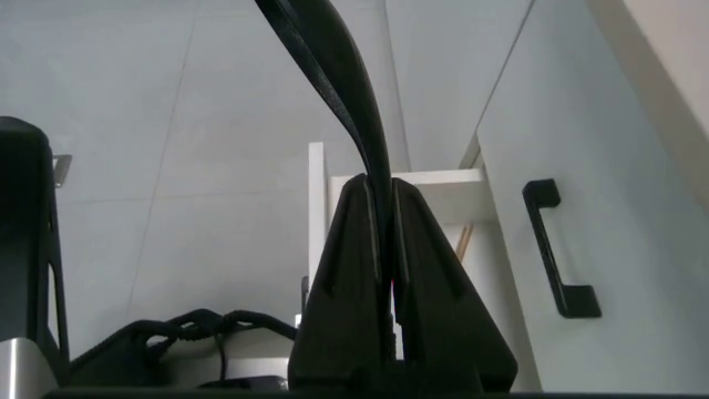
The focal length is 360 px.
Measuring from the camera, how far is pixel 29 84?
1.280 meters

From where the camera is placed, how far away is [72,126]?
3.853 ft

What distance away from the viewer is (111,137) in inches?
44.85

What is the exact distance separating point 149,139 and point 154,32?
521mm

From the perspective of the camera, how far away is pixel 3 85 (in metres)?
1.288

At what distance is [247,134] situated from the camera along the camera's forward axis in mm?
1100

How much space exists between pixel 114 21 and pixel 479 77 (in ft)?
5.240

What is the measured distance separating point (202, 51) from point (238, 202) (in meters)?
0.657

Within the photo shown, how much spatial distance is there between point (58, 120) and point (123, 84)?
0.236 m

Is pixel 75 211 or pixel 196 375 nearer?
pixel 196 375

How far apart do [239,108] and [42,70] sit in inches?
32.00

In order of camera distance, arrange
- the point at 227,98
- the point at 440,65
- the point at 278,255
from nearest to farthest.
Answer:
the point at 440,65 < the point at 278,255 < the point at 227,98

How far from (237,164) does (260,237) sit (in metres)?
0.250

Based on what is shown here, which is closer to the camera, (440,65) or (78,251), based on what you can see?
(440,65)

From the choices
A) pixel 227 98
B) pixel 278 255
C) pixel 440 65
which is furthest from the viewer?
pixel 227 98

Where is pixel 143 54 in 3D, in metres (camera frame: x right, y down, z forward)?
(-0.772, -0.528, 1.311)

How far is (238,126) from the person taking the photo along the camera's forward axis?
1116 millimetres

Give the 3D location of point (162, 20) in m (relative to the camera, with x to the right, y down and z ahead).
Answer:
(-0.749, -0.697, 1.396)

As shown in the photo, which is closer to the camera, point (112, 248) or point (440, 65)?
point (440, 65)

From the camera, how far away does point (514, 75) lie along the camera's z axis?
1.023ft

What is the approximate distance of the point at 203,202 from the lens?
1.006m

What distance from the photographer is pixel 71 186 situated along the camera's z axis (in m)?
1.064

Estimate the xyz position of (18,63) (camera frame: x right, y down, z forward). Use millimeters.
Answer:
(-1261, -507, 1342)
